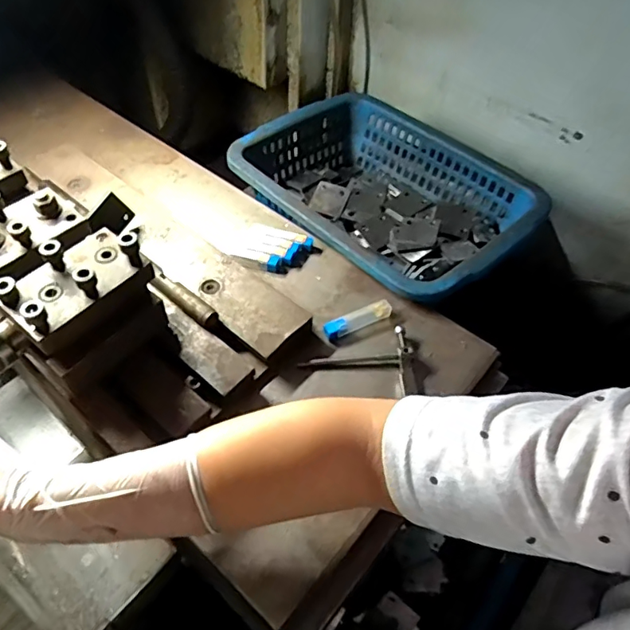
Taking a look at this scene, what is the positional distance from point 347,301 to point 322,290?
0.099 feet

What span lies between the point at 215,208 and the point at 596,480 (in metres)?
0.464

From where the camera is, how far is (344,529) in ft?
1.265

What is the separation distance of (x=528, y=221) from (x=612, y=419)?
408mm

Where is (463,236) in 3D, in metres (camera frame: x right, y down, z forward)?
(0.177, -0.095, 0.629)

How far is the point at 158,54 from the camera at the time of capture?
0.857 meters

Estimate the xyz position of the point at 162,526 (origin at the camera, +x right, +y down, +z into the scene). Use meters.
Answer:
(-0.095, 0.131, 0.322)

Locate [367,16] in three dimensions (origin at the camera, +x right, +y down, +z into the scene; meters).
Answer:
(0.083, -0.475, 0.821)

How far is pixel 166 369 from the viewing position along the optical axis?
1.429 feet

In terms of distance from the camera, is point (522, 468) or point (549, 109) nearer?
point (522, 468)

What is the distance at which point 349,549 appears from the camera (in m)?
0.384

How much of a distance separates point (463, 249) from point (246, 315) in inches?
11.30

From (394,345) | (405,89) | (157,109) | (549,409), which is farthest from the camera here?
(157,109)

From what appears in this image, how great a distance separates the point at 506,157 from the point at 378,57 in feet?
0.853

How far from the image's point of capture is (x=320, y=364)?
470 mm

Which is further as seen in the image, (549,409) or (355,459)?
(355,459)

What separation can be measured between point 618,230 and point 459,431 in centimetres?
57.5

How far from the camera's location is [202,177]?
0.630 metres

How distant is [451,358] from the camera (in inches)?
18.98

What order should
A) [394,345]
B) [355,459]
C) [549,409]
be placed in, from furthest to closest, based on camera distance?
1. [394,345]
2. [355,459]
3. [549,409]

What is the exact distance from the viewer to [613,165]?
2.333ft

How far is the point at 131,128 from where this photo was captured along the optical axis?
0.684m

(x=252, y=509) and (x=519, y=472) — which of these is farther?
(x=252, y=509)
